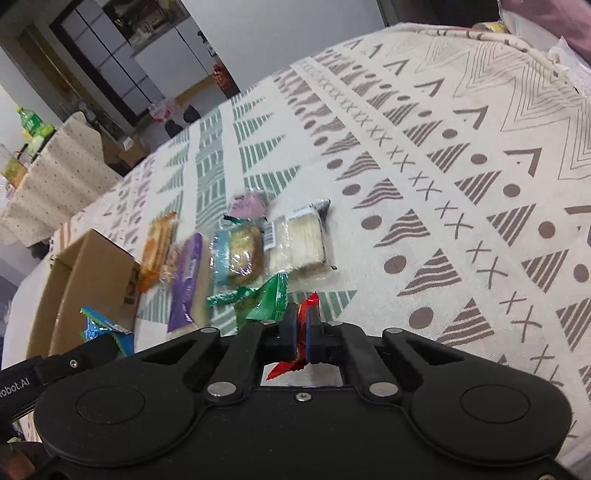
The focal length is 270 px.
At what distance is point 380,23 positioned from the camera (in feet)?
3.768

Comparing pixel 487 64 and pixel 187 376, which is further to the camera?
pixel 487 64

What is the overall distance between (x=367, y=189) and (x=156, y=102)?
2703 mm

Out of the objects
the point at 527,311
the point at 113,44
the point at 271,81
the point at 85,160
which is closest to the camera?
the point at 527,311

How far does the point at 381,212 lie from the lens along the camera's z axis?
0.231m

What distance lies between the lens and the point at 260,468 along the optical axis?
3.4cm

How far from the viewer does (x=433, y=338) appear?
6.13 inches

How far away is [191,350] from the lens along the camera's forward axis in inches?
2.93

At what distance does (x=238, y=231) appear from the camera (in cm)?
25.1

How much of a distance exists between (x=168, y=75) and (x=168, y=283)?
8.744 ft

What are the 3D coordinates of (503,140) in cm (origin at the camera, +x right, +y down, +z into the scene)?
(19.9, -10.2, 20.6)

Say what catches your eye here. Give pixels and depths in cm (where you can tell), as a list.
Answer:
- green wrapper (268, 299)
- blue bag (101, 327): 14.1 cm
- thin red packet (308, 304)
- white wafer pack (297, 240): 22.2 cm
- blue biscuit pack (236, 254): 23.8 cm

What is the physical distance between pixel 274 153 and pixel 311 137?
0.053 m

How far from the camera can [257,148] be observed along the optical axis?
37.3 cm

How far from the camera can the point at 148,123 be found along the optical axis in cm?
242.3

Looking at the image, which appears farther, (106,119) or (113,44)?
(106,119)

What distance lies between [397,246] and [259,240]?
11.9 centimetres

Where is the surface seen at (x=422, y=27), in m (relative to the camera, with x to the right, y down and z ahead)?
(0.228, -0.413, 0.369)
